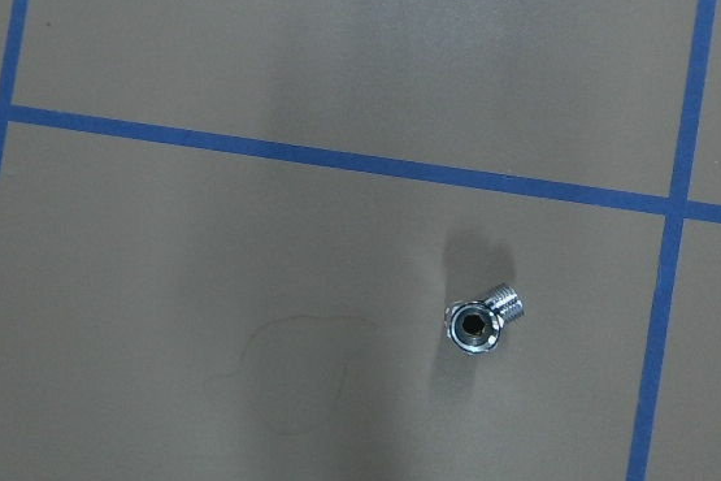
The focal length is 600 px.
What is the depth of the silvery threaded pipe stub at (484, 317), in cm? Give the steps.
Actual size ≈ 2.3 cm
Edge pixels: (477, 299), (495, 346)
Apparent size = √((495 − 477)² + (346 − 299)²) = 50 px
Distance from the camera = focal length × actual size ÷ apparent size = 600 × 2.3 ÷ 50 = 27.6 cm
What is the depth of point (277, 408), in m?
0.349
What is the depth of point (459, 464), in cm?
33.9
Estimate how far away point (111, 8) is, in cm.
36.3
